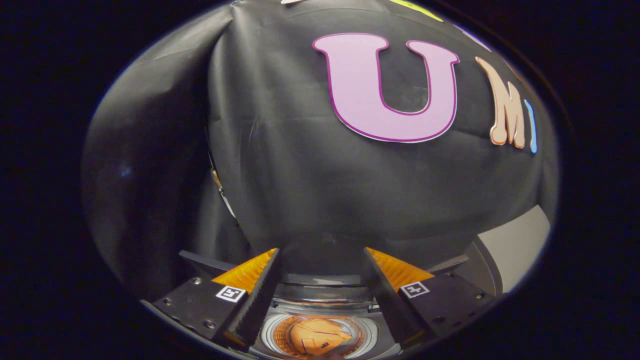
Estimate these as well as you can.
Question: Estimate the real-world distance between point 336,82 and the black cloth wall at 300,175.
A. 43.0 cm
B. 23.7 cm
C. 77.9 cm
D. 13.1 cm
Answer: B.

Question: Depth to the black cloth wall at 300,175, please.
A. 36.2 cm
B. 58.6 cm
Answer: A.

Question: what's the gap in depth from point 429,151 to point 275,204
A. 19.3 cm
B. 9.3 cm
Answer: B.

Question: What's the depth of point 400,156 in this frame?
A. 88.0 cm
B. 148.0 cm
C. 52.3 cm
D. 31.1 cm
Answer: D.

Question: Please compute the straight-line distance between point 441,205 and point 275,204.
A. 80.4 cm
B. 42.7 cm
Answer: B.

